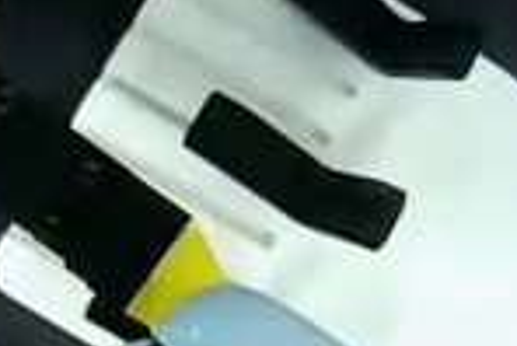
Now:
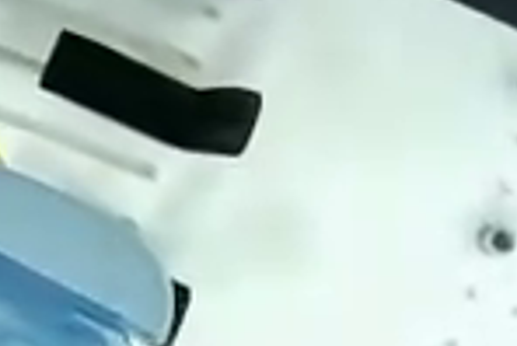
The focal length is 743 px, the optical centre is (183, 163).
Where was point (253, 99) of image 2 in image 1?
[397, 197]
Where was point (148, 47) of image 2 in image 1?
[285, 116]
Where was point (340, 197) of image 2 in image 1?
[441, 292]
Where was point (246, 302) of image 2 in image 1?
out of view
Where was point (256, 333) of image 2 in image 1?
out of view
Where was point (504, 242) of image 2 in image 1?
out of view
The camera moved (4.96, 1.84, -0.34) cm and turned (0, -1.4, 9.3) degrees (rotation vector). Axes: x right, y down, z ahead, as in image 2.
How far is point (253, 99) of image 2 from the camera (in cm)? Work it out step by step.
Same point in image 1: (397, 197)
Lens distortion: too large to triangulate
Estimated depth: about 21.5 cm
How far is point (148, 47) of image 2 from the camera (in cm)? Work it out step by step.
Same point in image 1: (285, 116)
Lens distortion: small
With the camera's turn undone = (285, 116) rotated by (0, 1.4, -9.3) degrees = (294, 98)
Shift in x = 294 - 148 = 146 px
Pixels from centre = 294 - 183 = 111 px
Depth = (focal length * move right - pixels from centre * move ahead) / shift = (743 * 4.96 - 111 * (-0.34)) / 146 = (3685.28 - (-37.74)) / 146 = 3723.02 / 146 = 25.5 cm
